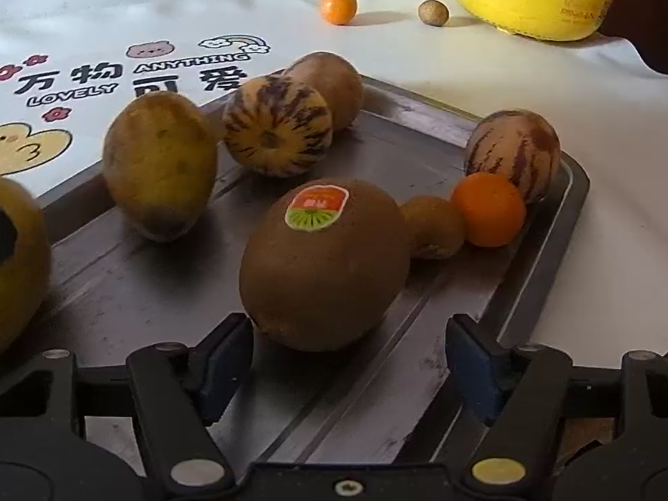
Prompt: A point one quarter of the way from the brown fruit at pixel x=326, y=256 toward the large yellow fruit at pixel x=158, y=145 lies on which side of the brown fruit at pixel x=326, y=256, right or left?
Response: left

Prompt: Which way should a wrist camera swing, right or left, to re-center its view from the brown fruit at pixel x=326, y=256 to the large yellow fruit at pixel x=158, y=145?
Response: left

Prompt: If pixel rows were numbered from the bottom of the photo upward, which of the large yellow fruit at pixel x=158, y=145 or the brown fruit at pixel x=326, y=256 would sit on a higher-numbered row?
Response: the large yellow fruit

